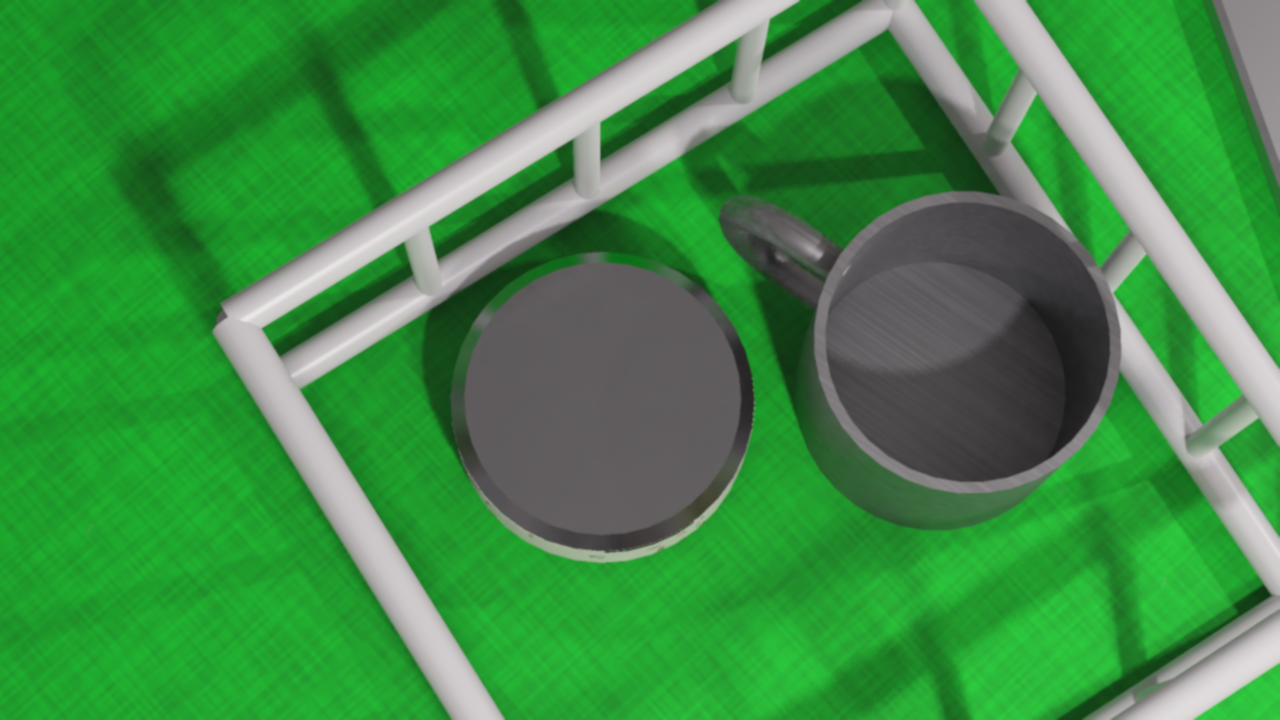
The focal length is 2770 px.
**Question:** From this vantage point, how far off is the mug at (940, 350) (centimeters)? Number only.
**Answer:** 80.8

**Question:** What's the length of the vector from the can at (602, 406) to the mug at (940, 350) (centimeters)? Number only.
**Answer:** 10.5

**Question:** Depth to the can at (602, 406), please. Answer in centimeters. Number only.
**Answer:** 77.1

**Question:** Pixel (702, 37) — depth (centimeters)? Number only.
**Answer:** 72.2

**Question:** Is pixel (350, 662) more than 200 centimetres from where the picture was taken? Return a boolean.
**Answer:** False

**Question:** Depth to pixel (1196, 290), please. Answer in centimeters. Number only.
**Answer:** 71.2

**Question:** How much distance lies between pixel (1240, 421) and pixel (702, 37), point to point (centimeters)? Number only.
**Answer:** 17.5

